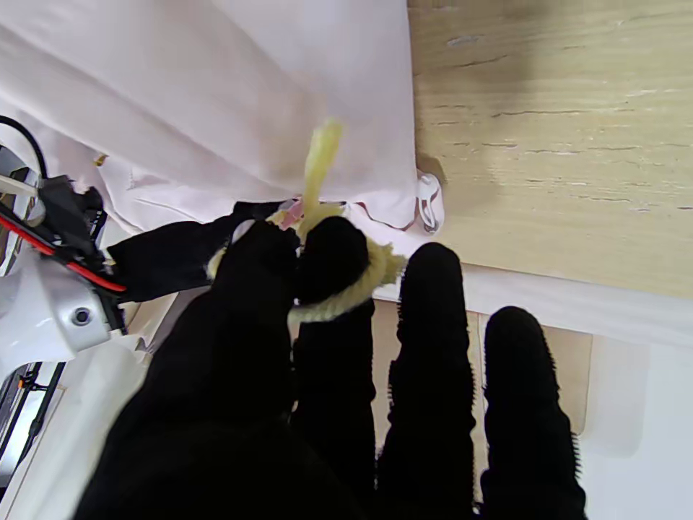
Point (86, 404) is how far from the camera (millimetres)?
900 millimetres
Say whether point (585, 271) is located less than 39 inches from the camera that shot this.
yes
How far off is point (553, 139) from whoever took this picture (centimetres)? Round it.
24 centimetres
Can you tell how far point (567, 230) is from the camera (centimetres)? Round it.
35 centimetres
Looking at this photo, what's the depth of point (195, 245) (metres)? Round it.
0.28 metres
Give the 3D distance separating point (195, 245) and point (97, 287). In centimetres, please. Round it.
7 centimetres
